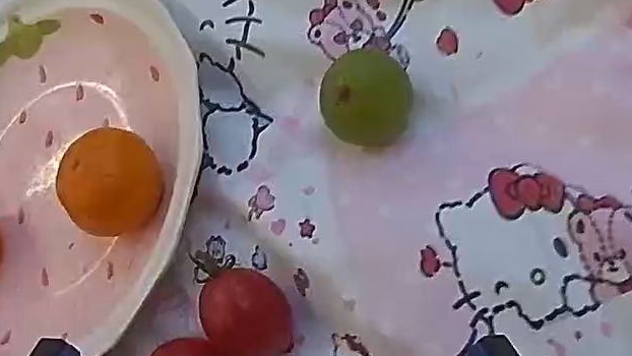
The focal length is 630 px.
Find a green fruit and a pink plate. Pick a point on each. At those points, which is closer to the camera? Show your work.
Green fruit: pixel (368, 92), depth ≈ 20.2 cm
Pink plate: pixel (80, 55), depth ≈ 29.5 cm
Compare the depths: 20.2 < 29.5
Closer to the camera: green fruit
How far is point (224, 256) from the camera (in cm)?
22.9
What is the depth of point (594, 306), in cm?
15.7
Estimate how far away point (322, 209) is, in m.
0.209
